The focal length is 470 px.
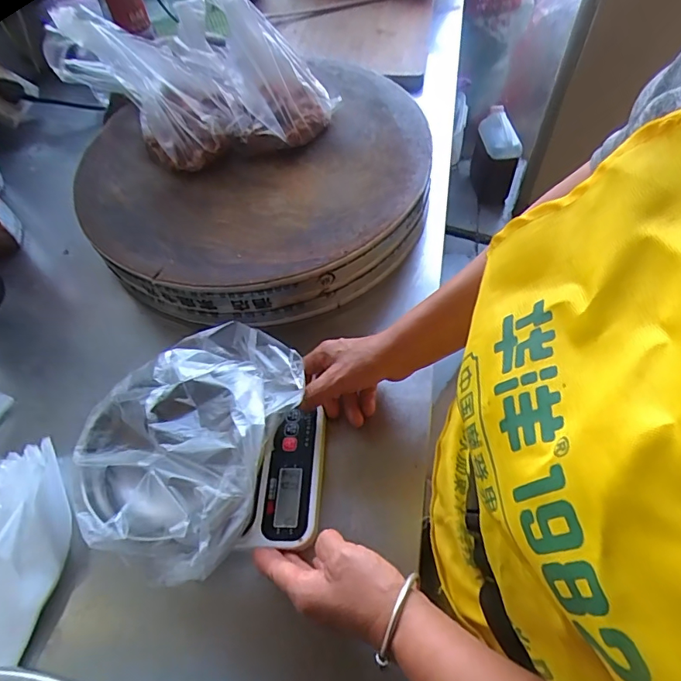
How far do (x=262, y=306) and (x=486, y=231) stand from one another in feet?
4.637

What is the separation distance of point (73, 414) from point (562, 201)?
521mm

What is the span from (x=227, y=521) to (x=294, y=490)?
3.21 inches

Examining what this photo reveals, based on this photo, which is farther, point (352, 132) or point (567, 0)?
point (567, 0)

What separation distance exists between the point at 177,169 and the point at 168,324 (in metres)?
0.195

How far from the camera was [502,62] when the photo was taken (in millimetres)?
1795

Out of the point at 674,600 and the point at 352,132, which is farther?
the point at 352,132

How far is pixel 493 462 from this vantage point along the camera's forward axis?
21.2 cm

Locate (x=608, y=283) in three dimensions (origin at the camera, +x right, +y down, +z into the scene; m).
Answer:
(0.105, -0.022, 0.182)

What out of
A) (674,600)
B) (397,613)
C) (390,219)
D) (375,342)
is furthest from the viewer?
(390,219)

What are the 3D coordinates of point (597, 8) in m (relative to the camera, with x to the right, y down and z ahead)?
(0.666, -0.861, 1.197)

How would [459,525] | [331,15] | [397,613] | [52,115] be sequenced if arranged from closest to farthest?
[397,613] → [459,525] → [52,115] → [331,15]

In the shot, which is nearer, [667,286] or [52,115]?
[667,286]

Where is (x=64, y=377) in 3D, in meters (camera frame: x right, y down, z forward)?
(-0.319, 0.043, 0.558)

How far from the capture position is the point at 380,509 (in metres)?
0.446

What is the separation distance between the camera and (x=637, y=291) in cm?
17.3

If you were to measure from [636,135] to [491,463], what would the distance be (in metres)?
0.151

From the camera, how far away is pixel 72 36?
1.601ft

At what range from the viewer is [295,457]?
45.9 cm

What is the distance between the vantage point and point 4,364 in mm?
571

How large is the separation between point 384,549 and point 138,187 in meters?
0.509

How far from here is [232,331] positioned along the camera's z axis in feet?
1.543

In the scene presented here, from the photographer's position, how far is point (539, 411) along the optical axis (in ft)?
0.638
